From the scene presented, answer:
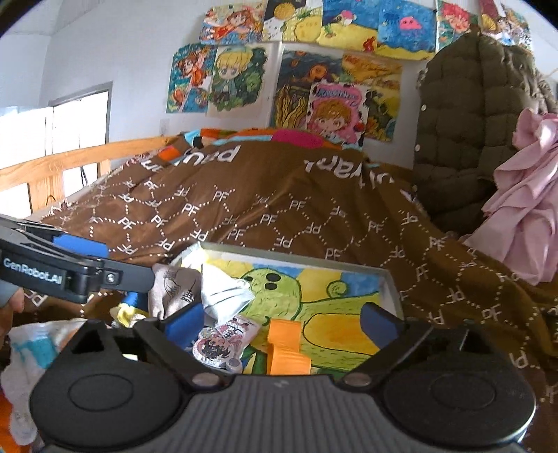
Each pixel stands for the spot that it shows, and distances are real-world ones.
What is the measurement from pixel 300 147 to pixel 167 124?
84.6 cm

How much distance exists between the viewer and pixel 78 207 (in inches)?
17.72

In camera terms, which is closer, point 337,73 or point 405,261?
point 405,261

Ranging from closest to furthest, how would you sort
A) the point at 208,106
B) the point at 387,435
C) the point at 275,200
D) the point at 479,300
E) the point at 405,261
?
the point at 387,435, the point at 479,300, the point at 405,261, the point at 275,200, the point at 208,106

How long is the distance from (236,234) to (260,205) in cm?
8.2

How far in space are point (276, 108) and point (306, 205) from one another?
669 mm

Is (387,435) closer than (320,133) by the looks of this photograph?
Yes

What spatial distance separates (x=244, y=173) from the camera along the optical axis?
616mm

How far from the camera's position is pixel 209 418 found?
1.67 inches

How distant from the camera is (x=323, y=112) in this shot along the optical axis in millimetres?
958

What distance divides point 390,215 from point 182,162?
1.842 ft

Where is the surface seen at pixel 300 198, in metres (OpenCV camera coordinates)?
(0.039, -0.095, 0.566)

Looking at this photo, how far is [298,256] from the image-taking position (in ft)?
1.466

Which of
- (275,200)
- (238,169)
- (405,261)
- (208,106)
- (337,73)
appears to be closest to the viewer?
(405,261)

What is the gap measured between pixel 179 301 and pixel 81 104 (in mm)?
1862

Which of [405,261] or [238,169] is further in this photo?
[238,169]

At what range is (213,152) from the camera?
702 mm

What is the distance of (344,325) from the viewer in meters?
0.341

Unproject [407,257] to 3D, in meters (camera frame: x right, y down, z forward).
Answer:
(0.227, 0.028, 0.430)

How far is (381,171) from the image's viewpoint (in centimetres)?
60.3

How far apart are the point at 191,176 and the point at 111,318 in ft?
1.388

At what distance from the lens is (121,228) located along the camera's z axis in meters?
0.436

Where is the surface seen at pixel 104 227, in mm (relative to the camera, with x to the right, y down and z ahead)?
(-336, -28, 404)
